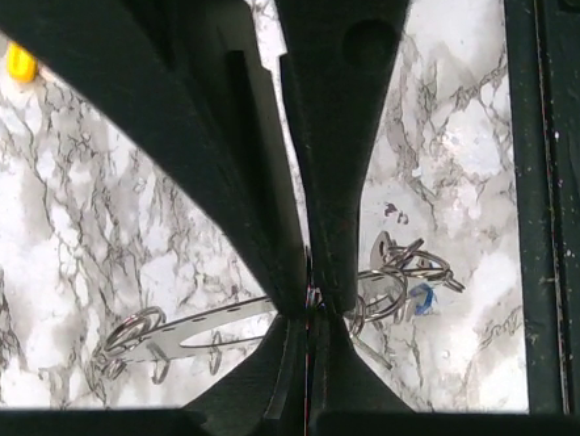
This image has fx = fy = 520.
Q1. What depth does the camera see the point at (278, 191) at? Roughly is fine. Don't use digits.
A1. Thirteen centimetres.

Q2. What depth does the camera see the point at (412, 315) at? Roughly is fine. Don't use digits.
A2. Thirty-six centimetres.

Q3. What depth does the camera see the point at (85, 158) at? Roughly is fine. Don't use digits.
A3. Forty centimetres.

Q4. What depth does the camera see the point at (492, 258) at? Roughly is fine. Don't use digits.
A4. Thirty-six centimetres.

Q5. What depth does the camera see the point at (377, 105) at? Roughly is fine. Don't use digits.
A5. Eight centimetres.

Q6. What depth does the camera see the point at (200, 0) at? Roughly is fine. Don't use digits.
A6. Nine centimetres.

